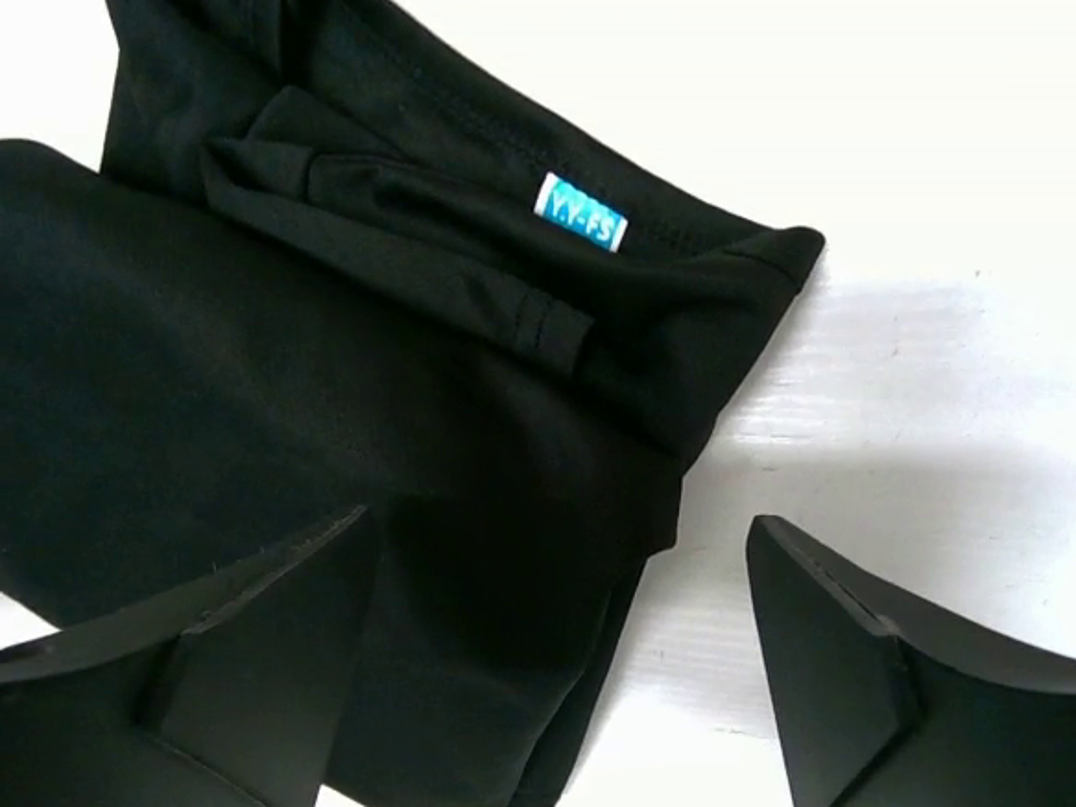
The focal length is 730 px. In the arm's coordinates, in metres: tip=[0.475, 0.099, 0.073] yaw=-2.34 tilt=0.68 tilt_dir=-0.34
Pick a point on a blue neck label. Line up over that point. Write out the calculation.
Blue neck label: pixel (582, 220)
Going straight down, the gripper lands at: (621, 474)
Offset right in the image ≈ -0.017 m
Offset up in the image ≈ 0.064 m
Image right, in the arm's axes = (cos(yaw), sin(yaw)) = (cos(-2.34), sin(-2.34)) = (-0.696, -0.718)
Image up, in the arm's axes = (-sin(yaw), cos(yaw)) = (0.718, -0.696)
Move = offset right · image right + offset up · image up = -0.017 · (-0.696, -0.718) + 0.064 · (0.718, -0.696) = (0.058, -0.032) m
Goal = tip + move = (0.475, 0.099) + (0.058, -0.032) = (0.533, 0.067) m
Length of the move = √(0.058² + (-0.032)²) = 0.066 m
Lined up before moving (within 0.02 m)? 0.066 ≥ 0.02, so no
